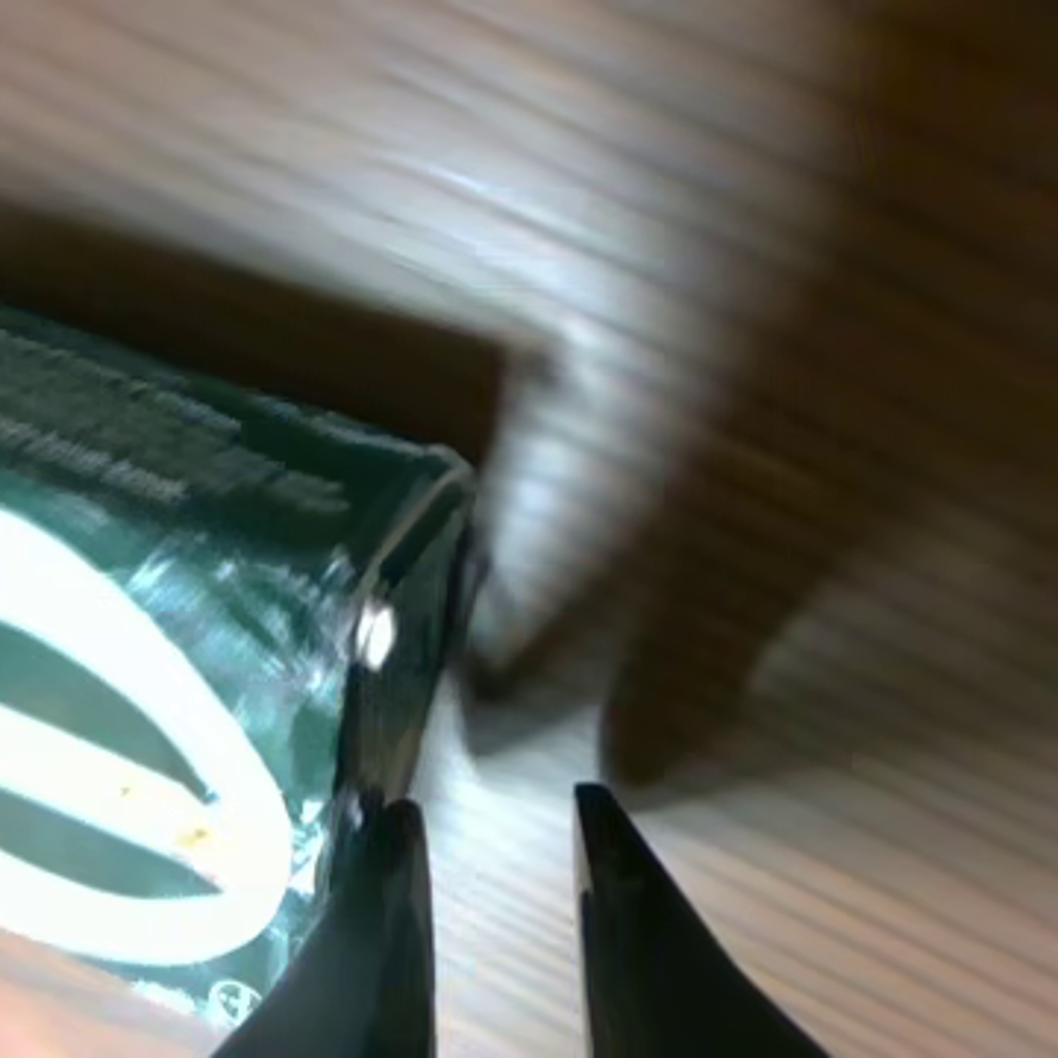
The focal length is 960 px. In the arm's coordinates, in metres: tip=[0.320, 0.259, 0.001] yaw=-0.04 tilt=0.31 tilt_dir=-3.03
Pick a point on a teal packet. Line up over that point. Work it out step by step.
Teal packet: at (95, 568)
Where the gripper would land: (499, 792)
Error right in the picture ≈ -0.024 m
Error up in the picture ≈ 0.039 m
Picture right, in the arm's axes = (cos(yaw), sin(yaw)) = (cos(-0.04), sin(-0.04)) = (0.999, -0.040)
Picture up, in the arm's axes = (-sin(yaw), cos(yaw)) = (0.040, 0.999)
Move = error right × picture right + error up × picture up = -0.024 × (0.999, -0.040) + 0.039 × (0.040, 0.999) = (-0.022, 0.040) m
Goal = tip + move = (0.320, 0.259) + (-0.022, 0.040) = (0.298, 0.299) m
Distance to move = √((-0.022)² + 0.040²) = 0.046 m
Lined up before the move (within 0.02 m)? 0.046 ≥ 0.02, so no
